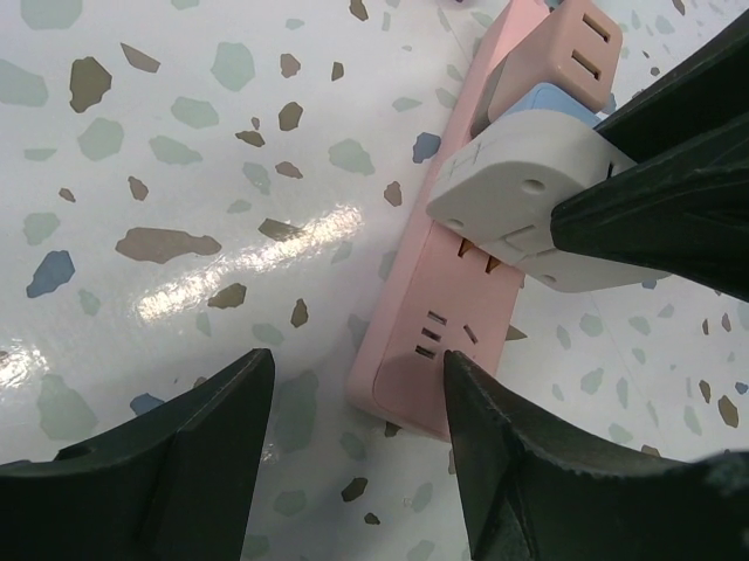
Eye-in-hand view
<question>Should the TCP slide left or right to align with the plug @ (509, 193)?</question>
<answer>Right.</answer>
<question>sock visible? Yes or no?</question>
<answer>No.</answer>
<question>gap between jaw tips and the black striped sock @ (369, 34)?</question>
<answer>Can't see any black striped sock.</answer>
<question>Point to the strip.</question>
<answer>(421, 352)</answer>
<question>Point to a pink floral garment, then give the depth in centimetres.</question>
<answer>No pink floral garment visible.</answer>
